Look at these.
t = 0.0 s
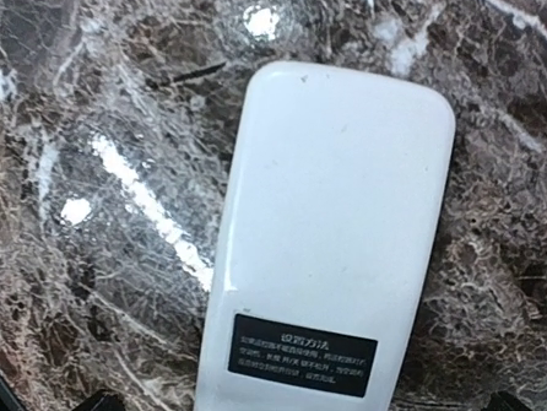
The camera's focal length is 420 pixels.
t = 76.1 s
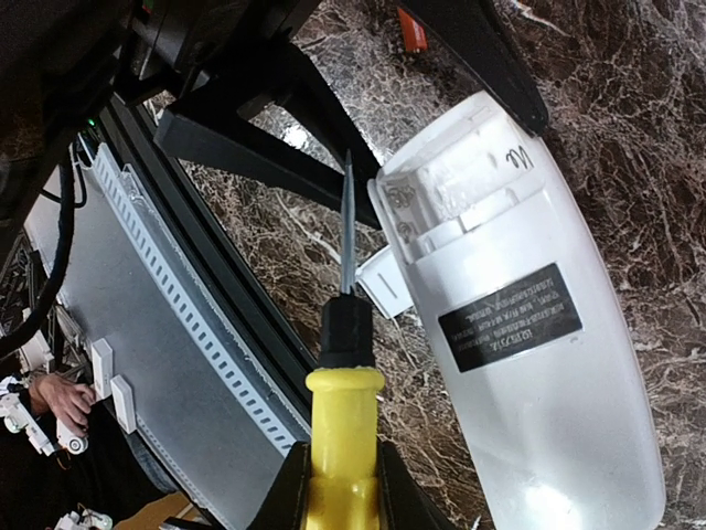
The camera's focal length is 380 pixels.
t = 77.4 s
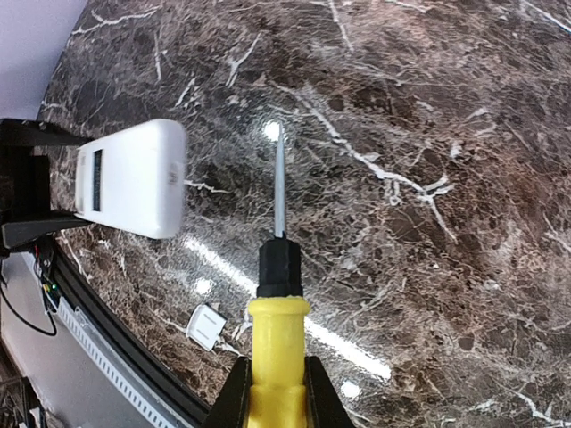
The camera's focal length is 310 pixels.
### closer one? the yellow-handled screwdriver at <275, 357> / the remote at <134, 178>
The yellow-handled screwdriver.

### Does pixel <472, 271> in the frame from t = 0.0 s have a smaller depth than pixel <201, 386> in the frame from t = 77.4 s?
Yep.

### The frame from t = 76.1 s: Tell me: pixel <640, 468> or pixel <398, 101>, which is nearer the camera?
Pixel <640, 468>.

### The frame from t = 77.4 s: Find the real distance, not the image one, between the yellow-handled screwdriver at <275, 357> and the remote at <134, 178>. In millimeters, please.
About 103 mm.

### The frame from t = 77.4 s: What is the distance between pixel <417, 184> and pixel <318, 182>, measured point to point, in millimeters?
About 88 mm.

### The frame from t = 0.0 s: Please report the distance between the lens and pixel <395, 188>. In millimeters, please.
About 98 mm.

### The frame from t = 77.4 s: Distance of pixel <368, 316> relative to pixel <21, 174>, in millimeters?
About 327 mm.

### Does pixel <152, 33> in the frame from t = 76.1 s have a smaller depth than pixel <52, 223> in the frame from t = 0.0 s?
Yep.

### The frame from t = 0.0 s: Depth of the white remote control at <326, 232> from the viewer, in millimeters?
About 101 mm.

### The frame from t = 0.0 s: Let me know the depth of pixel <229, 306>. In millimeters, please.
About 105 mm.

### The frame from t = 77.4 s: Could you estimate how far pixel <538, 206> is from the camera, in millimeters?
About 196 mm.

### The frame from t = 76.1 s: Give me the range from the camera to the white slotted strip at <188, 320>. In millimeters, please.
About 336 mm.

